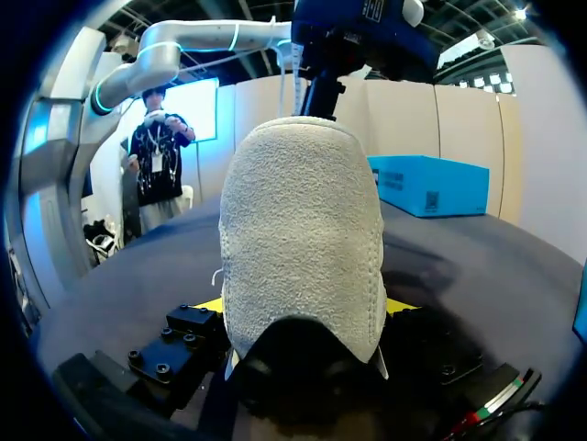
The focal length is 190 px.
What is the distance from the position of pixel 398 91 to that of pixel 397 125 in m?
0.414

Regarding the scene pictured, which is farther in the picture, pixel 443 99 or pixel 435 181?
pixel 443 99

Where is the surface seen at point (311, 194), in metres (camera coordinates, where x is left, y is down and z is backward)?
(-0.002, -0.013, -0.079)

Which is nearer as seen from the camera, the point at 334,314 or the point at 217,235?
the point at 334,314

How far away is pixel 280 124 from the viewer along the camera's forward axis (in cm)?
8.4

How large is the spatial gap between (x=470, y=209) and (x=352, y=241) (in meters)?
0.538

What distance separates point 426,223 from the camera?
347mm

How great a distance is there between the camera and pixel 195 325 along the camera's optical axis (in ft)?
0.244

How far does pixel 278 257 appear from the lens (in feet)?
0.247

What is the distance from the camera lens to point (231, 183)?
0.086 meters

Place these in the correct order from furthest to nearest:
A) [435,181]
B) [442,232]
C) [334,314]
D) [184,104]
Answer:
[184,104] > [435,181] > [442,232] > [334,314]

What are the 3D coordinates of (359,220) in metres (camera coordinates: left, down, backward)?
(-0.023, -0.002, -0.081)

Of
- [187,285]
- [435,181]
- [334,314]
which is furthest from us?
[435,181]

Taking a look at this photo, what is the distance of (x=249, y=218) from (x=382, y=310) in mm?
74

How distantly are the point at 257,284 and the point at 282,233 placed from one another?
0.076ft

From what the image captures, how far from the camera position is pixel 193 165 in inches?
60.12

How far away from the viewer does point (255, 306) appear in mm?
73

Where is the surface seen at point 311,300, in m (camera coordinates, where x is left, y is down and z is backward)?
(-0.002, 0.029, -0.070)

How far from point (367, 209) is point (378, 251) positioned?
20 mm

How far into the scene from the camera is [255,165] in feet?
0.268

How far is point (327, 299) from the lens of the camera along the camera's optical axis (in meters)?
0.071

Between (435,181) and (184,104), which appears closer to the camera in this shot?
(435,181)

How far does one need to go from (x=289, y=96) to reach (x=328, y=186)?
198.7 centimetres
